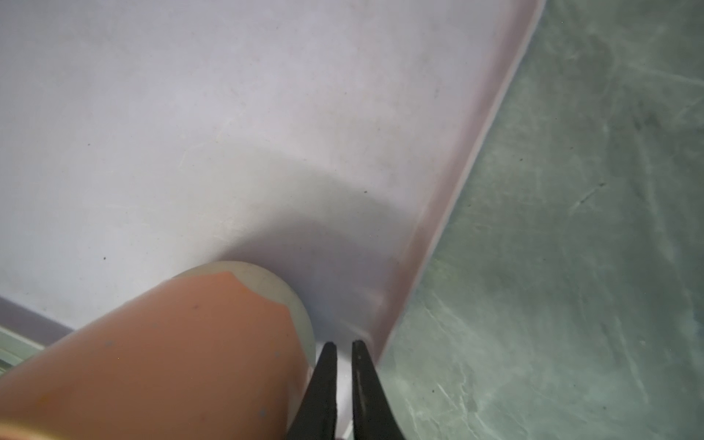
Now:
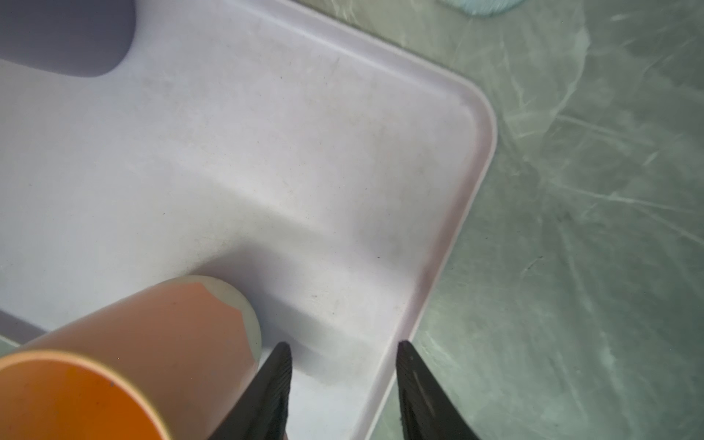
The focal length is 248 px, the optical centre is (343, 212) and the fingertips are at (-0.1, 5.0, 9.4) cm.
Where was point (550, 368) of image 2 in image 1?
[602, 337]
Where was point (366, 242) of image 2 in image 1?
[348, 172]
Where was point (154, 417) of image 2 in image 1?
out of view
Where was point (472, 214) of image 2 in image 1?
[501, 123]
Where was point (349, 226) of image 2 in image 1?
[324, 150]
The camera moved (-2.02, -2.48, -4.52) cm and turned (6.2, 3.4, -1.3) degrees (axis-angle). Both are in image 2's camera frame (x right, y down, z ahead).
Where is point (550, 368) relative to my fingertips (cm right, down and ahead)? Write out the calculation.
Match in image 1: (602, 337)
Lens distortion: small
Without the rotation = (602, 337) rotated by (-6.2, -3.4, 1.3) degrees = (585, 370)
Parallax in x = 585 - 550 = 35 px
Pixels from centre = 585 - 343 = 242 px
Depth = (focal length · move right - pixels from centre · move ahead) / parallax = (248 · (-2.02) - 242 · (-4.52)) / 35 = (-500.96 - (-1093.84)) / 35 = 592.88 / 35 = 16.9 cm
Right of the camera ≈ 14.2 cm
Down from the camera ≈ 10.0 cm
Offset = (right, down, depth) - fingertips = (14.2, 10.0, 16.9) - (-0.1, 5.0, 9.4) = (14.3, 5.0, 7.5) cm
Between the fingers? no
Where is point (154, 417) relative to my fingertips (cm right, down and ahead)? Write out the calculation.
Match in image 1: out of view, so can't triangulate
Estimated depth ≈ 8.3 cm
Right of the camera ≈ -6.4 cm
Down from the camera ≈ 6.5 cm
Offset = (right, down, depth) - fingertips = (-6.4, 6.5, 8.3) - (-0.1, 5.0, 9.4) = (-6.3, 1.5, -1.1) cm
Between the fingers? no
